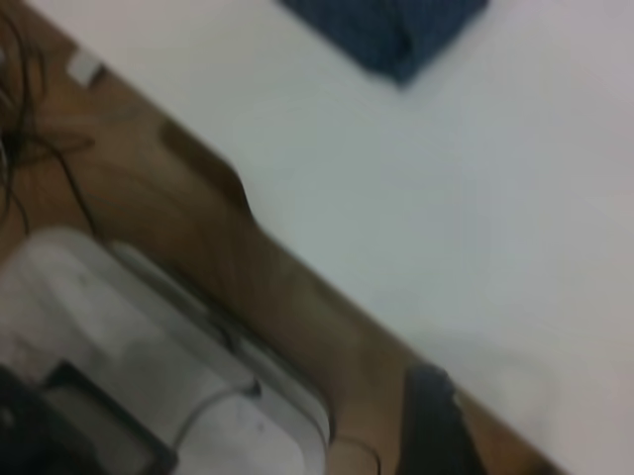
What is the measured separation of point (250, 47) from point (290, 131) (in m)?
0.074

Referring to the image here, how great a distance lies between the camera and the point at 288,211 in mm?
460

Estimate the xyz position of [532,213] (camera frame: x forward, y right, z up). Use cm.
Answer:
(44.7, 16.3, 2.2)

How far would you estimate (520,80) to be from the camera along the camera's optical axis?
0.455 metres

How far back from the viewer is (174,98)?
18.67 inches

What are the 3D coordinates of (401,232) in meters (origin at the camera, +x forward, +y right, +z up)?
(0.453, 0.068, 0.008)

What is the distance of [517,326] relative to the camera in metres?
0.442

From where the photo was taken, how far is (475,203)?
1.478 feet

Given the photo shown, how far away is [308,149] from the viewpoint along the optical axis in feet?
1.518

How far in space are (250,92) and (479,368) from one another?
0.272m

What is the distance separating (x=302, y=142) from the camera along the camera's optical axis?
46.3 cm

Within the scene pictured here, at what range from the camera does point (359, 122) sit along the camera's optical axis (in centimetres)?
46.0

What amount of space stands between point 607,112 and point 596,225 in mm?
85

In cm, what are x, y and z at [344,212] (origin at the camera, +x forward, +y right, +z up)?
(45.7, 2.5, 2.3)

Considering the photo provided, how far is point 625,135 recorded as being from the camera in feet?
1.462

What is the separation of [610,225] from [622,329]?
0.075m

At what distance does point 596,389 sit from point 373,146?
0.238 m

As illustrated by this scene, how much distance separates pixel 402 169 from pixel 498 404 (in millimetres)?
186
